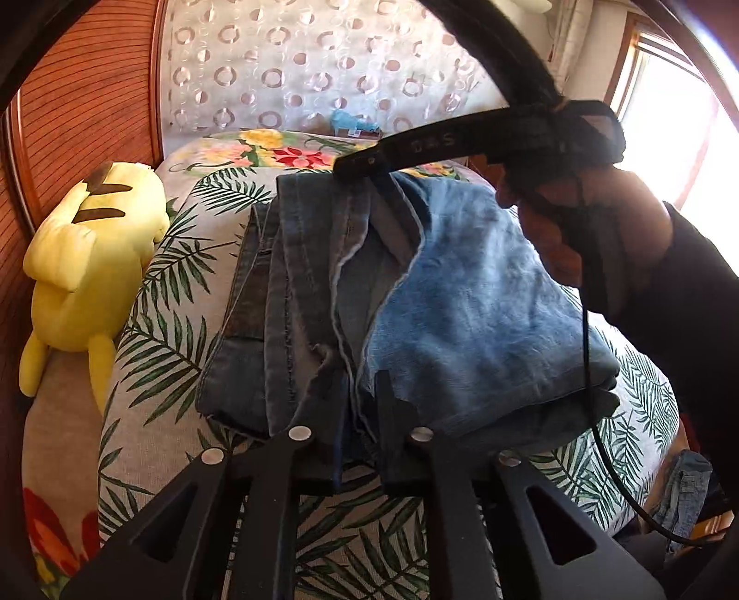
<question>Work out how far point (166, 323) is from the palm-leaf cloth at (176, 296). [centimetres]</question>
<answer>Best guess: 2.5 centimetres.</answer>
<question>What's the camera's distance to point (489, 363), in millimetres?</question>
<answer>The camera is 158 millimetres from point (489, 363).</answer>
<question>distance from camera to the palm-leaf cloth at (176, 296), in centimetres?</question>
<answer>Approximately 17.3 centimetres.</answer>
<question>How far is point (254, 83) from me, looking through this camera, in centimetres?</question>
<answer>Depth: 129.1 centimetres.</answer>
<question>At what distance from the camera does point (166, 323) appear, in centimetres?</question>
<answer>Its depth is about 15.8 centimetres.</answer>
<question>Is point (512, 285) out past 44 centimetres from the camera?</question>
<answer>No</answer>
